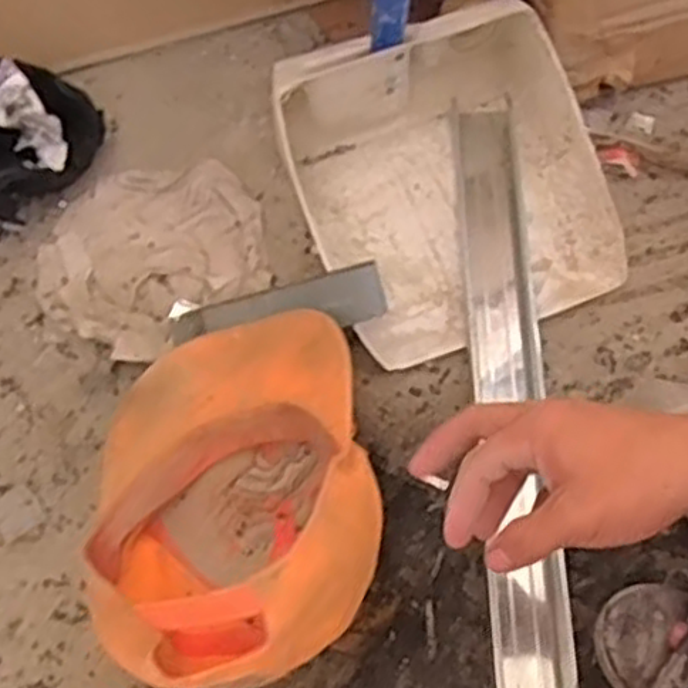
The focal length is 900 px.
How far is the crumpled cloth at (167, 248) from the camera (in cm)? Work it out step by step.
Edge pixels: (35, 260), (267, 260)
True span ≈ 17.7 cm
Span in the image = 267 - 35 = 232 px
Distance from the camera = focal length * true span / span in the image = 900 * 17.7 / 232 = 68.7 cm
